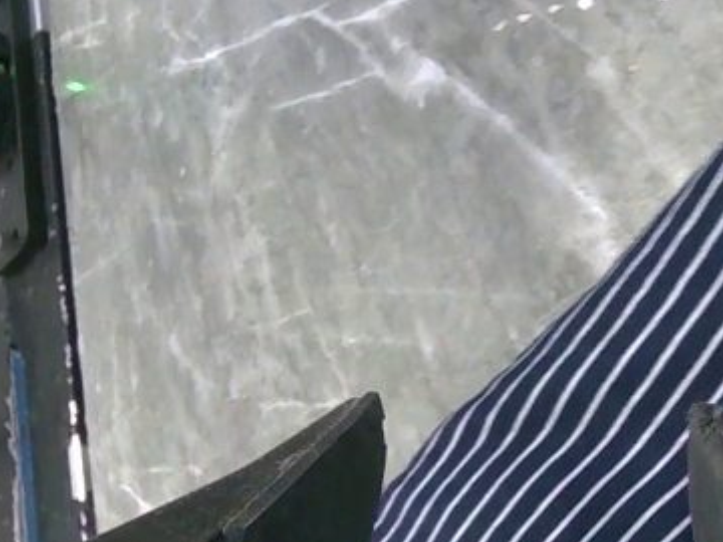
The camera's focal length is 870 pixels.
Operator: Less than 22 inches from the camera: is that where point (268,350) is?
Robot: Yes.
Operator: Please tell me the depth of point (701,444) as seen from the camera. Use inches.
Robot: In this image, the depth of point (701,444) is roughly 4.6 inches.
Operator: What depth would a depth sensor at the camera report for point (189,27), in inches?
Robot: Point (189,27) is at a depth of 15.1 inches.
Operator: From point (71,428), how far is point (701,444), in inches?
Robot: Taking depth into account, point (71,428) and point (701,444) are 15.2 inches apart.
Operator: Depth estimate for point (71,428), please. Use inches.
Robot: The camera is separated from point (71,428) by 17.9 inches.
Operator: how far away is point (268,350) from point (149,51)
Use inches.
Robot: Measured in 3D, the distance from point (149,51) to point (268,350) is 6.5 inches.
